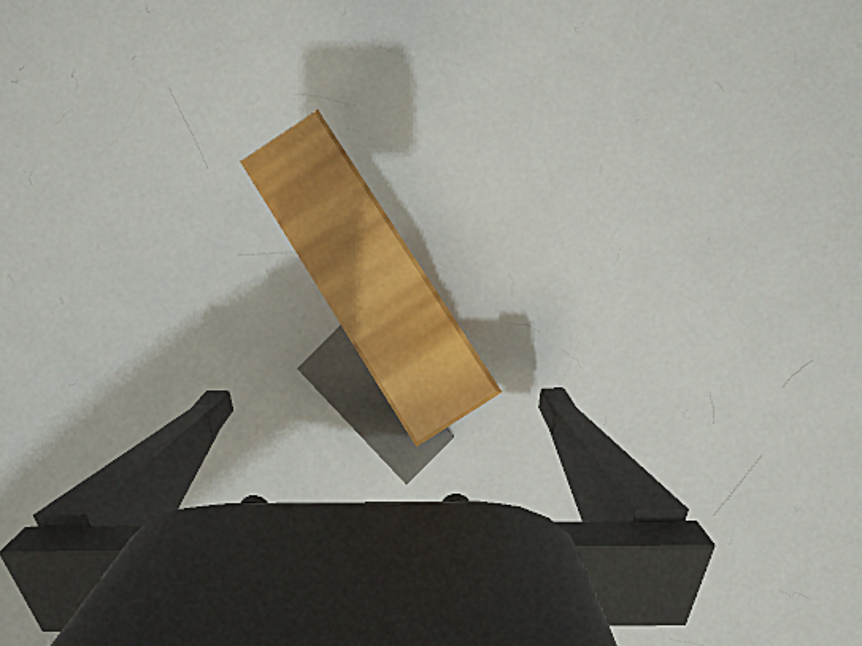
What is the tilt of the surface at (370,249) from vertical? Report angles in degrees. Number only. 90
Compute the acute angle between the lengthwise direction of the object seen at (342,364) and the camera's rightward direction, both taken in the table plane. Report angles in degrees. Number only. 45
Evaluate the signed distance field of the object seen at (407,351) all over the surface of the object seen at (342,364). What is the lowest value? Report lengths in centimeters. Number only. 1
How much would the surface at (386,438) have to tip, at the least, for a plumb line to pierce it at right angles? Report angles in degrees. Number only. 0
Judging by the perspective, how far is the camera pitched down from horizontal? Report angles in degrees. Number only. 87
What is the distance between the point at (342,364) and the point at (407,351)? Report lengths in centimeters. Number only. 10
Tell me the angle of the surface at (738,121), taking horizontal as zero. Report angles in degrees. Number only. 0
